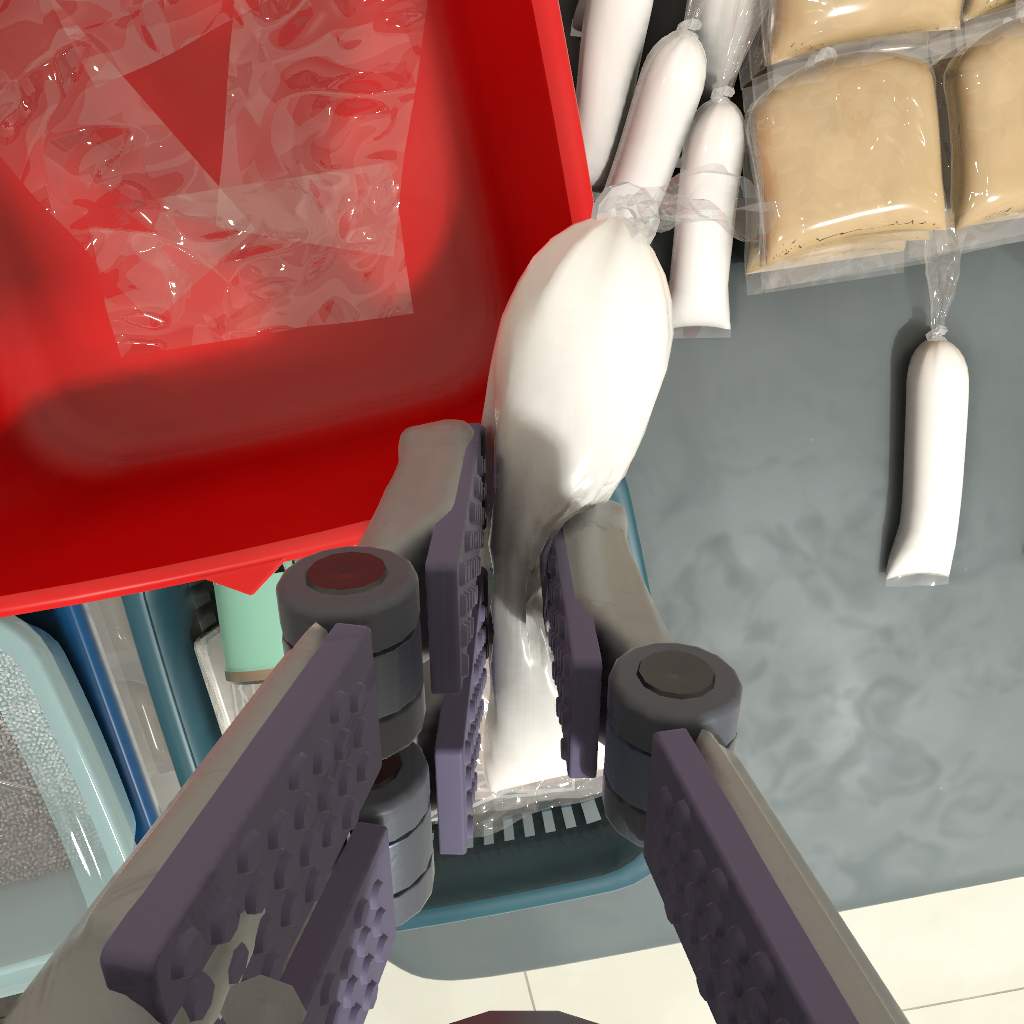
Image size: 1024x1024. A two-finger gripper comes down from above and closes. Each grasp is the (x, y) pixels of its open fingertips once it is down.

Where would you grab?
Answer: [[878, 461], [971, 452]]

